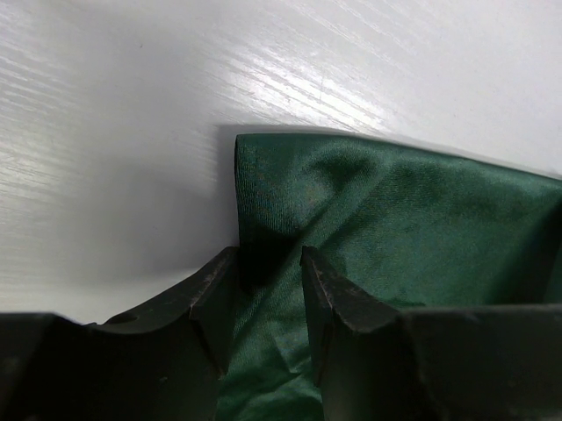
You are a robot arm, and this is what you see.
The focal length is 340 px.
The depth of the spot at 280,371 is 0.192 m.
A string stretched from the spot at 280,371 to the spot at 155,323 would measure 0.142 m.
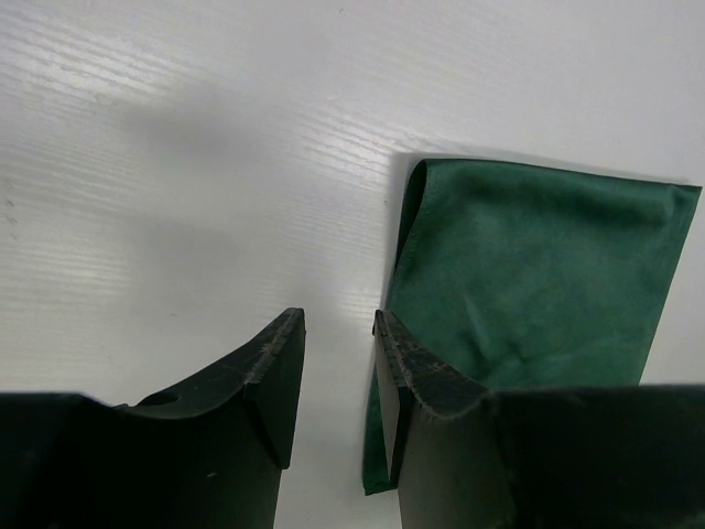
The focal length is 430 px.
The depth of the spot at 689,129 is 0.325 m.
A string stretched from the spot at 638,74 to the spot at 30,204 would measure 0.368 m.
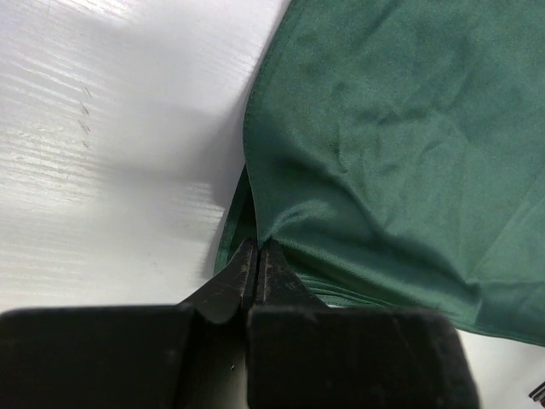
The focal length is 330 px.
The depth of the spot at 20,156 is 0.143 m.
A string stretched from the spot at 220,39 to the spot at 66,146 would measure 0.084 m.
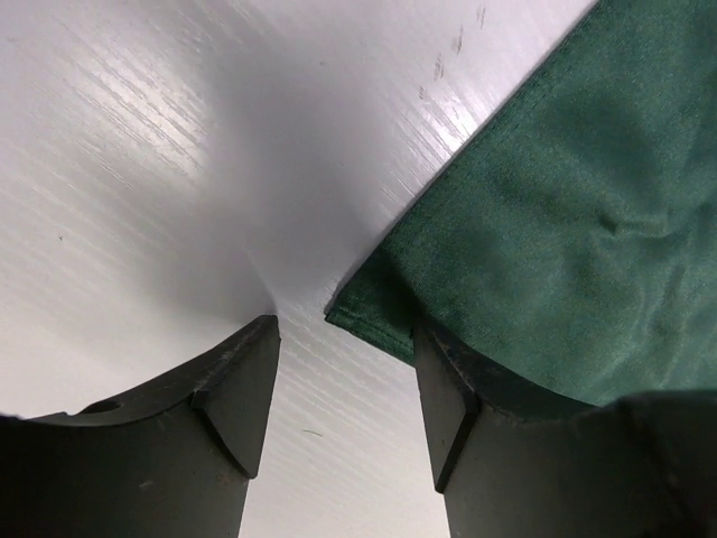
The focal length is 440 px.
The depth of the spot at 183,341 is 0.148 m.
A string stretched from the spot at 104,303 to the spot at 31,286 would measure 0.021 m.
